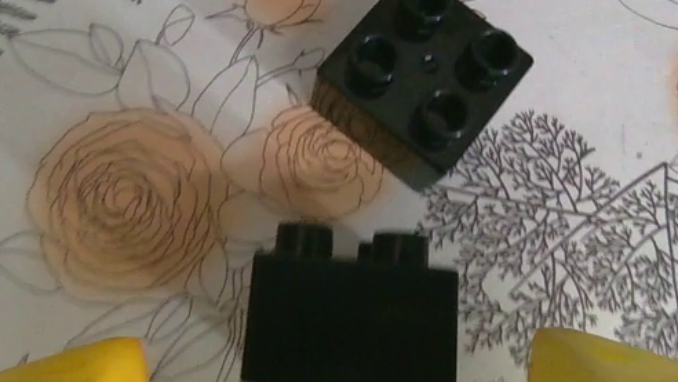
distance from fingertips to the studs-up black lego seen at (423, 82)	5.3 centimeters
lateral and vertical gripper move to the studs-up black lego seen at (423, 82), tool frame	right 1.6 centimeters and up 4.1 centimeters
